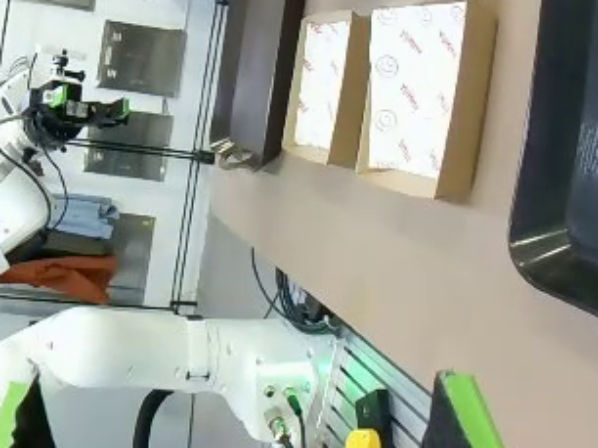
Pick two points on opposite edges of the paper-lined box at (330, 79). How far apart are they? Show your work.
Physical size: about 14.5 cm
Edge pixels: (318, 161), (341, 12)
Size in the image = sqrt((341 - 318)^2 + (161 - 12)^2) = 151 px
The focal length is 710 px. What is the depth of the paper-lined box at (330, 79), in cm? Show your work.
Distance from the camera = focal length * physical size / size in the image = 710 * 14.5 / 151 = 68.2 cm
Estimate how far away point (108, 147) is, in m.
4.515
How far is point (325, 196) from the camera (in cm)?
70.9
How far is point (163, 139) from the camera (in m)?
4.577
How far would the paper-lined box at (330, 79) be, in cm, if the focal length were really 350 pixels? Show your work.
Distance from the camera = focal length * physical size / size in the image = 350 * 14.5 / 151 = 33.6 cm
